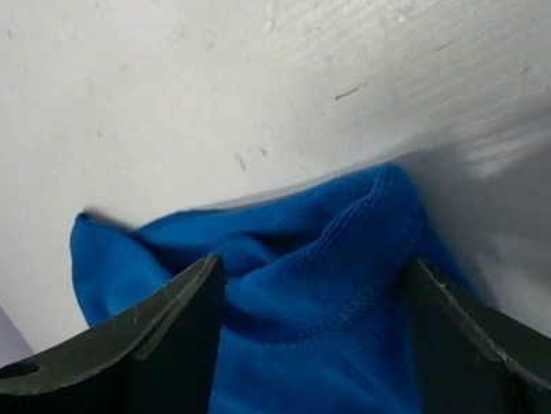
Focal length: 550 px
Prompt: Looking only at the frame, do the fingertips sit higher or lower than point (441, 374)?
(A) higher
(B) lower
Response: A

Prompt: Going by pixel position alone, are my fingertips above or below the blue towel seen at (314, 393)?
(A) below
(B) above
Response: B

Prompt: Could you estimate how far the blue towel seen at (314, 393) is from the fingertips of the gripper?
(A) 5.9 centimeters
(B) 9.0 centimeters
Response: B

